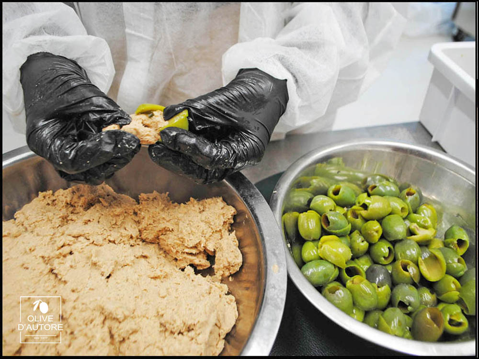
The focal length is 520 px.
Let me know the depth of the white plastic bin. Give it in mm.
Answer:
681 mm, roughly.
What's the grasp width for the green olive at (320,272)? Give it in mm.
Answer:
Roughly 25 mm.
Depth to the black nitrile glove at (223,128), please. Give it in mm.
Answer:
The black nitrile glove at (223,128) sits about 502 mm away.
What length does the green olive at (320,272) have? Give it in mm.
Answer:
Around 36 mm, longest side.
